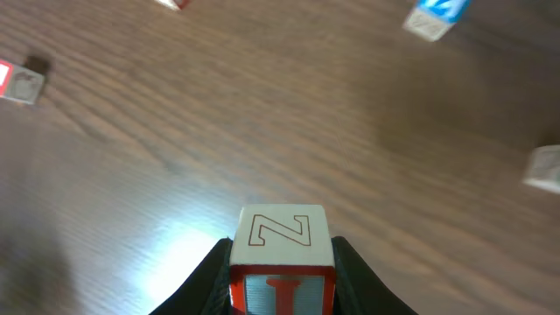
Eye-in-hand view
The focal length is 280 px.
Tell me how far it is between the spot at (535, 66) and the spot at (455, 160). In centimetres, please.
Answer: Approximately 9.7 centimetres
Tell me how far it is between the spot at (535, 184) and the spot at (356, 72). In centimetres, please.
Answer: Approximately 16.4 centimetres
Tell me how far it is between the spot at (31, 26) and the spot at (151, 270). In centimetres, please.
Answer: Approximately 26.8 centimetres
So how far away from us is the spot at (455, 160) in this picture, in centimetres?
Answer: Approximately 23.0 centimetres
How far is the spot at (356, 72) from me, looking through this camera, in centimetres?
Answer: Approximately 24.1 centimetres
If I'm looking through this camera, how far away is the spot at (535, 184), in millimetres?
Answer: Approximately 218 millimetres
